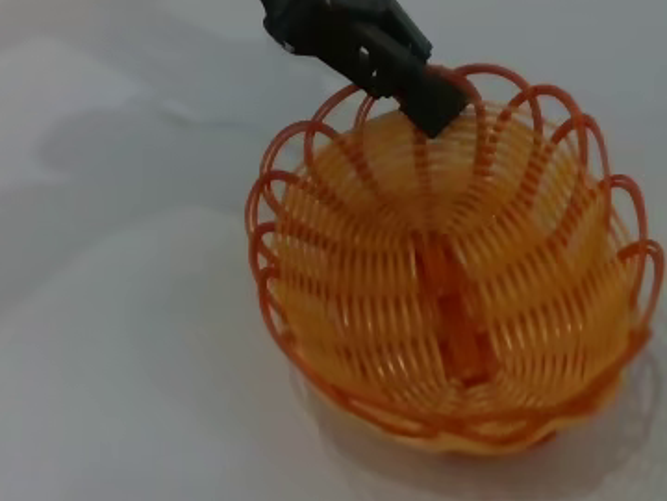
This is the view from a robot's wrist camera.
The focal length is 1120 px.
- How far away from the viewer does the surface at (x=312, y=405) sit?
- 36.4cm.
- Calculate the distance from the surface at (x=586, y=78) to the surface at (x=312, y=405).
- Looks like 25.6cm.
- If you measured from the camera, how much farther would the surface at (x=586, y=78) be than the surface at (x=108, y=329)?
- About 14.6cm.
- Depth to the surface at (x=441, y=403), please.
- Looks like 35.6cm.
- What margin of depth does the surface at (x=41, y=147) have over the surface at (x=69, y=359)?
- Depth difference is 12.0cm.
